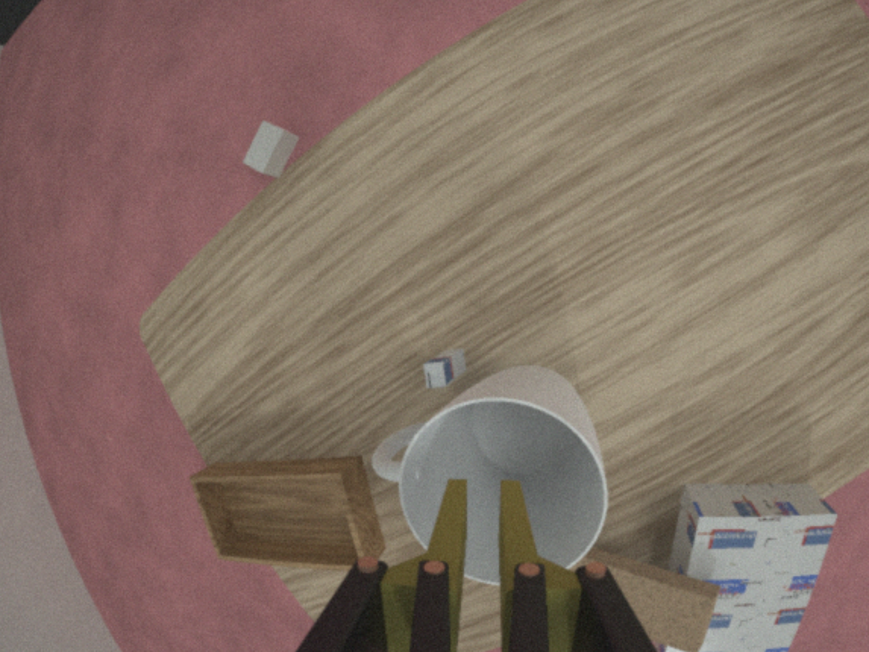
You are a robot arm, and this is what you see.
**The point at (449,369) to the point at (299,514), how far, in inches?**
about 7.8 inches

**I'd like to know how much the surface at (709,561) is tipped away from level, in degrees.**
about 0°

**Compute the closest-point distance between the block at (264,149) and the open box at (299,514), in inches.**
about 8.6 inches

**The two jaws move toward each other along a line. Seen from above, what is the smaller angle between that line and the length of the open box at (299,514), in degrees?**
about 11°

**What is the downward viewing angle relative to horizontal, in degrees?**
about 72°

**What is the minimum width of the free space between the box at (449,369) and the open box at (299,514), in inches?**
about 3.8 inches

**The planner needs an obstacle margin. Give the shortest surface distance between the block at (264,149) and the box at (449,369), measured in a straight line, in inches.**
about 7.2 inches

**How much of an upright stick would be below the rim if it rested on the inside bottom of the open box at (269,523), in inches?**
about 1.2 inches

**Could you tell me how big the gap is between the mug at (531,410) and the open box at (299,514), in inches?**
about 2.4 inches

